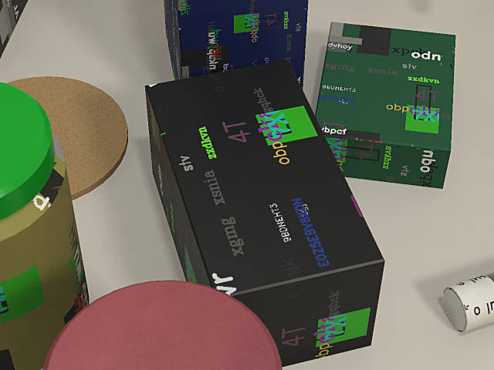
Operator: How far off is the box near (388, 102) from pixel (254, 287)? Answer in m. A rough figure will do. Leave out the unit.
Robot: 0.16
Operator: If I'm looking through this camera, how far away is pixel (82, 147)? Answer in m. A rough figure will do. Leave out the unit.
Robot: 0.53
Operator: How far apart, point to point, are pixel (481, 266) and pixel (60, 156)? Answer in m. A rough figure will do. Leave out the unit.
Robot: 0.21
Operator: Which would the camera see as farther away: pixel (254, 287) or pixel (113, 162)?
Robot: pixel (113, 162)
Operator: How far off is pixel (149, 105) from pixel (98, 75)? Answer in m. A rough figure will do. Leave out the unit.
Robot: 0.11
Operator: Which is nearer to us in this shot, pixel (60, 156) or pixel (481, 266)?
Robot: pixel (60, 156)
